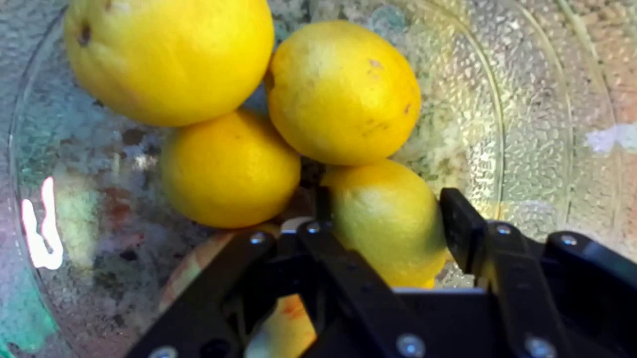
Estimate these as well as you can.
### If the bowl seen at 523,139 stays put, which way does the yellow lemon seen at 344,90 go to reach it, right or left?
Right.

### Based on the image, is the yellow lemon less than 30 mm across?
No.

